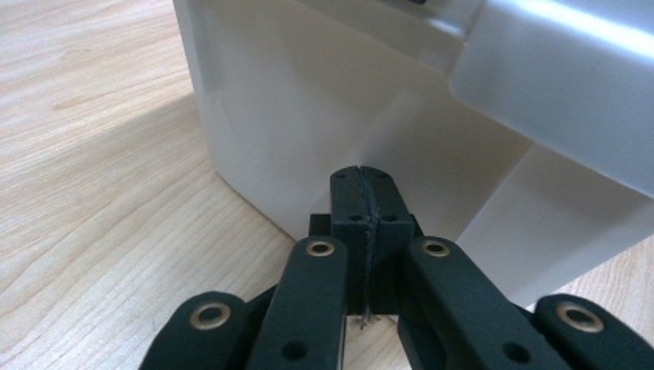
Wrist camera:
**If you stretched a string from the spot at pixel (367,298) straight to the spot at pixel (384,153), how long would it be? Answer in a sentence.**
Measured point to point, the spot at pixel (367,298) and the spot at pixel (384,153) are 3.8 cm apart.

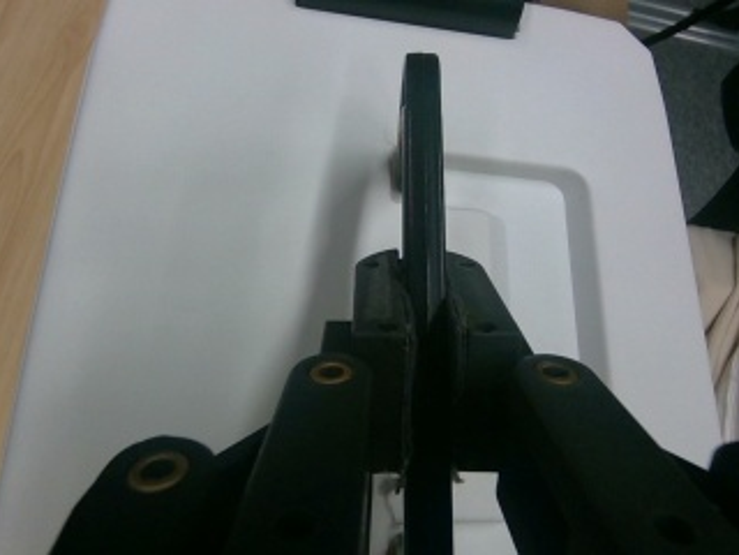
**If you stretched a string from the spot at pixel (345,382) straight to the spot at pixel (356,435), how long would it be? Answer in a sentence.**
Measured point to point, the spot at pixel (345,382) and the spot at pixel (356,435) are 1.1 cm apart.

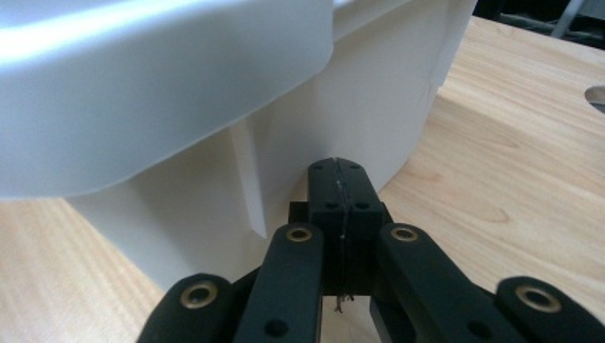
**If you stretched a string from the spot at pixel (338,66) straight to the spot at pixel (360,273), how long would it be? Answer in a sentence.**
Measured point to point, the spot at pixel (338,66) and the spot at pixel (360,273) are 5.6 cm apart.

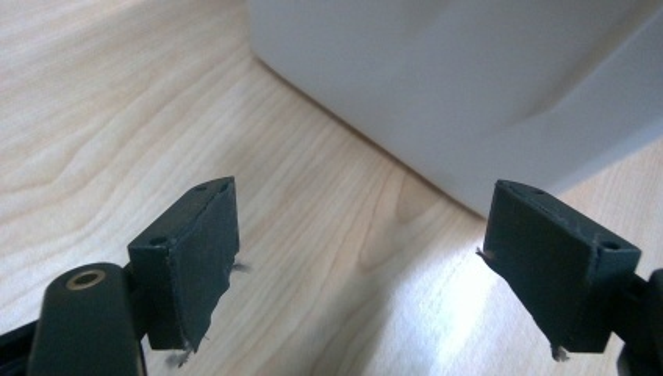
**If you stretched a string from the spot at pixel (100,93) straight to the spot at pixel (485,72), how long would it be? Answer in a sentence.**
Measured point to point, the spot at pixel (100,93) and the spot at pixel (485,72) are 16.4 cm apart.

